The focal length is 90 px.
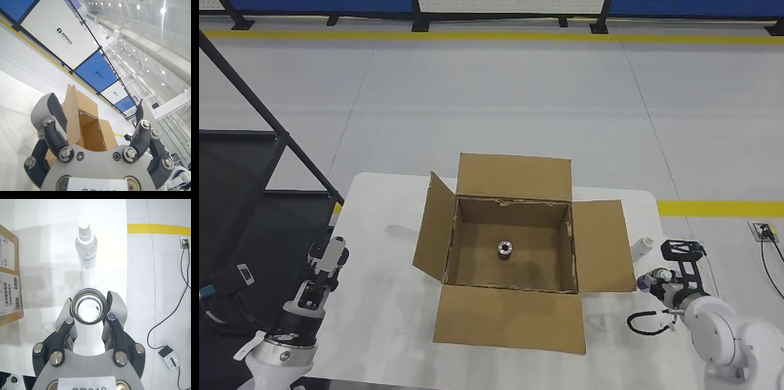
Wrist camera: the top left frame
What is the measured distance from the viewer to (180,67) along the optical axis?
4.195 meters

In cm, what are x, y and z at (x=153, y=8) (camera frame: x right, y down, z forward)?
(287.4, -439.2, 383.1)

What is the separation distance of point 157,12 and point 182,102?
5121 millimetres

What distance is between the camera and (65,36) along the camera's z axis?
6.734 ft

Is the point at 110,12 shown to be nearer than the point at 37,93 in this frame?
No

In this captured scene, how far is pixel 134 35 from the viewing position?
5981 mm

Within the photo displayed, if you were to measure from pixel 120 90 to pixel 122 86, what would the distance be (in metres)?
0.199

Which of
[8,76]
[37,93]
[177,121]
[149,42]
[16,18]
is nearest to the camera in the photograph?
[8,76]

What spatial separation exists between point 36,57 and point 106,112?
278.1cm

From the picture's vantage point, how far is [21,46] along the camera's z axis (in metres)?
1.554

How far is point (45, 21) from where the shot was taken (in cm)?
174.2

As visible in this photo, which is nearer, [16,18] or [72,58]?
[16,18]

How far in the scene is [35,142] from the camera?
0.375 meters

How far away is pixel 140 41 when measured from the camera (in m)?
5.690

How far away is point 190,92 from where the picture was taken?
168.33 inches

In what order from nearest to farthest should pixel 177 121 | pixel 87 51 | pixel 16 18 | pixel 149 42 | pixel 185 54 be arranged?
pixel 16 18, pixel 87 51, pixel 185 54, pixel 149 42, pixel 177 121

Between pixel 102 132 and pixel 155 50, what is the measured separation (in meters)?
6.566

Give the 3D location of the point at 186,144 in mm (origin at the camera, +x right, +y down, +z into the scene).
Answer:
(6746, 3646, 5547)

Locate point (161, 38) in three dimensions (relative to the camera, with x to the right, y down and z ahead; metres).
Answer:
(3.794, -3.292, 4.574)

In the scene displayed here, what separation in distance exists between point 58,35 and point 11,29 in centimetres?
88.3

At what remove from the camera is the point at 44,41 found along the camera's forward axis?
1.989 m

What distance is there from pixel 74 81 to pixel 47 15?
1.562m

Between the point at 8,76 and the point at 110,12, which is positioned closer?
the point at 8,76
